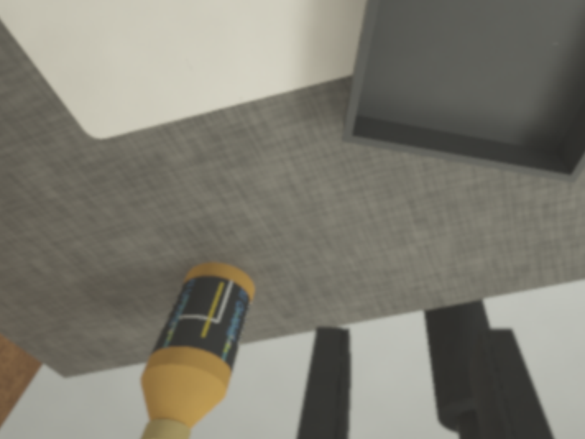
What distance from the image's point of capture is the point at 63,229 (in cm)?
37.9

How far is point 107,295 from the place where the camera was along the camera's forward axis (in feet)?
1.416

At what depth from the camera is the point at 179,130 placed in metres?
0.298

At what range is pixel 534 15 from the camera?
0.672 feet

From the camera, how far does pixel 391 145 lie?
241 mm

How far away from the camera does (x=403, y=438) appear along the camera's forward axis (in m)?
2.369
